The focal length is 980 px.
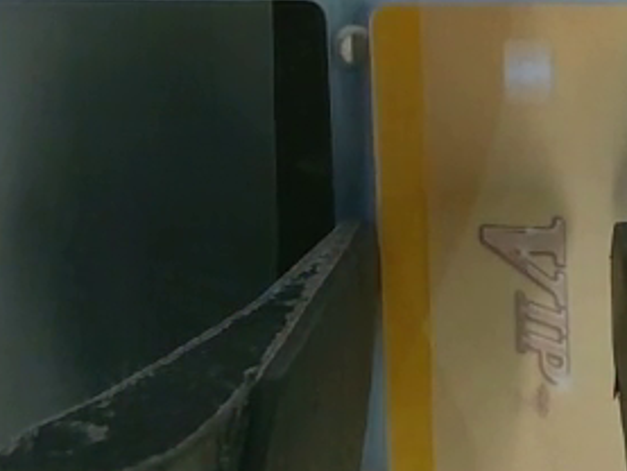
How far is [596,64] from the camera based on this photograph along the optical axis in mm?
155

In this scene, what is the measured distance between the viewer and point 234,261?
0.153 meters

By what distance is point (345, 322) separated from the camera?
117mm

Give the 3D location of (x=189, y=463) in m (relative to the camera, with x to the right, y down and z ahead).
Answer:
(-0.008, 0.015, 0.071)

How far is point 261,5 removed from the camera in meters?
0.149

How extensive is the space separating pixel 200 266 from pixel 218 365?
5.7 cm

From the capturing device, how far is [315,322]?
0.106 metres

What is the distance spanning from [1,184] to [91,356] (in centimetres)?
2.7

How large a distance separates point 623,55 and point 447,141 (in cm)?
3.5

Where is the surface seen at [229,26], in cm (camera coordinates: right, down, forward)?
(-1.2, -3.1, 14.8)

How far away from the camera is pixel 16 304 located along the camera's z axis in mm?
147

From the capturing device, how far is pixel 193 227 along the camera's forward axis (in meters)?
0.150

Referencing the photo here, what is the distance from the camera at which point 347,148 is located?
0.155m

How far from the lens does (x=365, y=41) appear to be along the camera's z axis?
5.95 inches

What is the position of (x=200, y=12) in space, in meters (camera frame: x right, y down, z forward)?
(-0.016, -0.033, 0.148)

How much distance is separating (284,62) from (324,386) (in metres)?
0.061

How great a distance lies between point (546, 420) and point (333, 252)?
5.5cm
